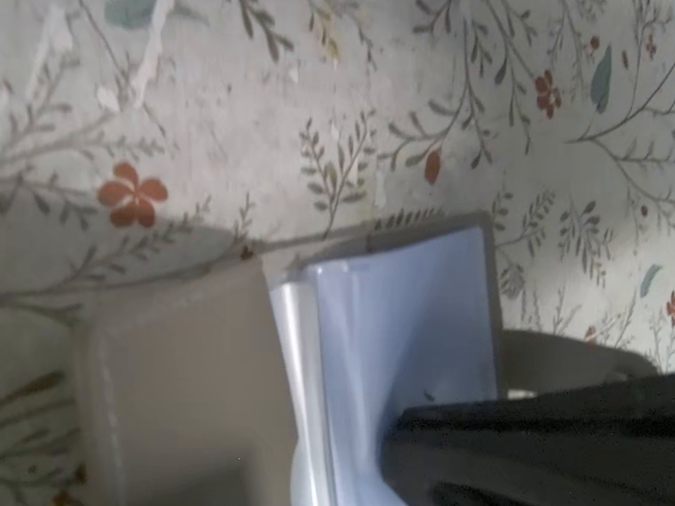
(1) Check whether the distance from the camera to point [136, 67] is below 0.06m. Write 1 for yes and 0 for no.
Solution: 0
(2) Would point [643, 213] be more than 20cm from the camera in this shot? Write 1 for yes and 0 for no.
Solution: 1
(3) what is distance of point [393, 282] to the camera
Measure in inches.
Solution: 5.9in
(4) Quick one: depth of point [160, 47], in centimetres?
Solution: 11.4cm
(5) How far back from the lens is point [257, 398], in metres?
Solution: 0.116m
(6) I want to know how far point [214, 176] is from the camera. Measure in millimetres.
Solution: 123mm
